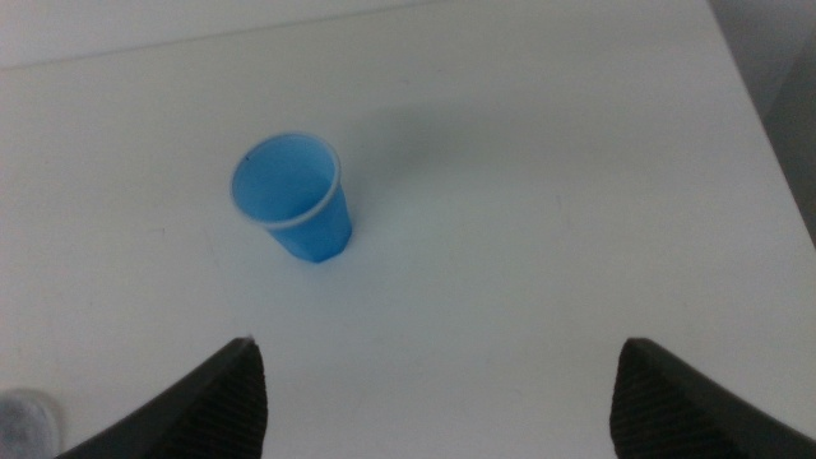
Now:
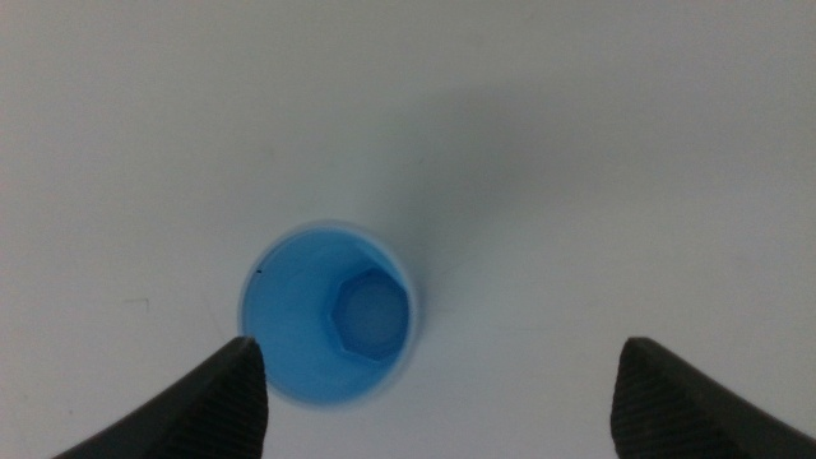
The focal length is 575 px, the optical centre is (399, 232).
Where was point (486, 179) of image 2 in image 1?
[401, 158]
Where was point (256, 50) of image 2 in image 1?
[267, 92]
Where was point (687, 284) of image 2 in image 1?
[521, 213]
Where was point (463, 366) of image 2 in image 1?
[374, 263]
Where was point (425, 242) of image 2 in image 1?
[358, 192]
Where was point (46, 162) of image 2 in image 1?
[115, 151]
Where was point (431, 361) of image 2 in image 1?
[353, 260]
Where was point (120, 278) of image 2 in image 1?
[149, 216]
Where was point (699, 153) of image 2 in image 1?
[531, 144]
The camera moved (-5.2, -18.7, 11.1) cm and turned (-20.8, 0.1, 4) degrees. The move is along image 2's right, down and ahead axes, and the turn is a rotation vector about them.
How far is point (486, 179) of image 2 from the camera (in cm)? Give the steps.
Same point in image 1: (401, 158)
Lens distortion: small
Corrected for the turn = (401, 158) rotated by (20.8, -0.1, -4) degrees = (386, -75)
Parallax in y = -75 − 179 = -254 px
Pixels from centre = -75 − 232 = -307 px
Depth = (focal length × move down − pixels from centre × move ahead) ÷ parallax = (575 × (-18.7) − (-307) × 11.1) ÷ (-254) = (-10752.5 − (-3407.7)) ÷ (-254) = -7344.8 ÷ (-254) = 28.9 cm
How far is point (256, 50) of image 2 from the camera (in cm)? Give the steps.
Same point in image 1: (267, 92)
Lens distortion: small
Corrected for the turn = (267, 92) rotated by (20.8, -0.1, -4) degrees = (223, -150)
Parallax in y = -150 − 50 = -200 px
Pixels from centre = -150 − 232 = -382 px
Depth = (focal length × move down − pixels from centre × move ahead) ÷ parallax = (575 × (-18.7) − (-382) × 11.1) ÷ (-200) = (-10752.5 − (-4240.2)) ÷ (-200) = -6512.3 ÷ (-200) = 32.6 cm
